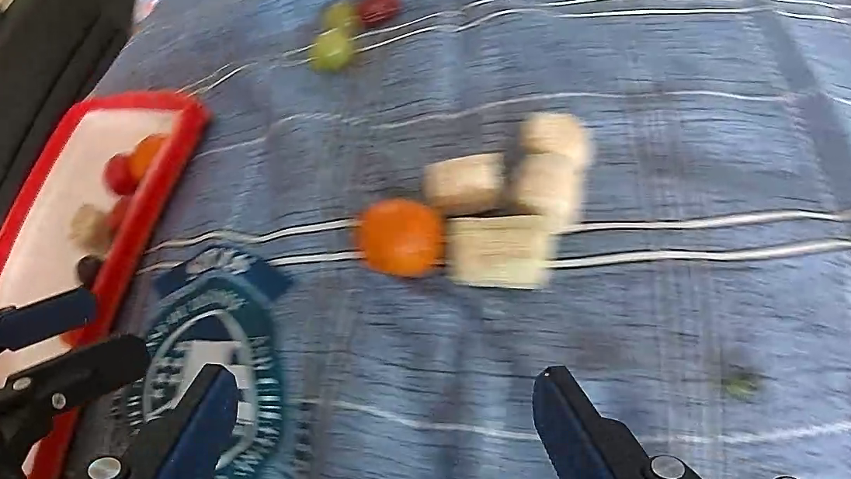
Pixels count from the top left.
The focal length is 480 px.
- In the OpenGL convention, where the camera looks down the negative z axis, which object has the more negative z value, the red cherry tomato @ (x=117, y=175) or the orange fruit @ (x=397, y=230)?
- the red cherry tomato
- Approaching the red cherry tomato @ (x=117, y=175) to sweep it over to the orange fruit @ (x=397, y=230): come at it from the right or left, in camera terms?
- left
- Gust hitting the red cherry tomato @ (x=117, y=175) on its outward-facing side: would it move left or right in the photo?
- right
- If they were exactly equal in size, which would fill more of the frame: the red cherry tomato @ (x=117, y=175) or the orange fruit @ (x=397, y=230)?
- the orange fruit
